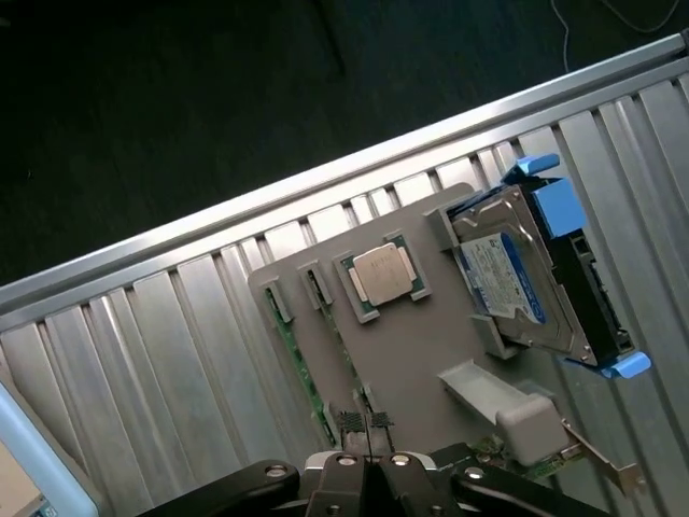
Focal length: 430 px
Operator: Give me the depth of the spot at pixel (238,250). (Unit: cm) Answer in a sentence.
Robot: The spot at pixel (238,250) is at a depth of 36.2 cm.
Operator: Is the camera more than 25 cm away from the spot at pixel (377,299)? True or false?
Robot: true
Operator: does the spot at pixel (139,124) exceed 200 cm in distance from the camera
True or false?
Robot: false
